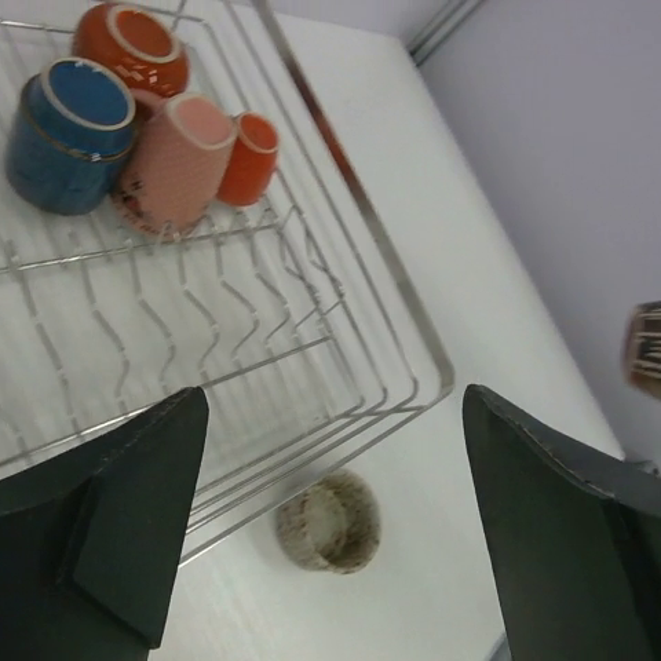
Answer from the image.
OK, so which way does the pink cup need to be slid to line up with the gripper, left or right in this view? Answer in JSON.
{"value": "right"}
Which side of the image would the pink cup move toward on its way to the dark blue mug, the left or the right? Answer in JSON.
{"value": "left"}
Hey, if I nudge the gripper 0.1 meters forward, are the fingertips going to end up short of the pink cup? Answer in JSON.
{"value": true}
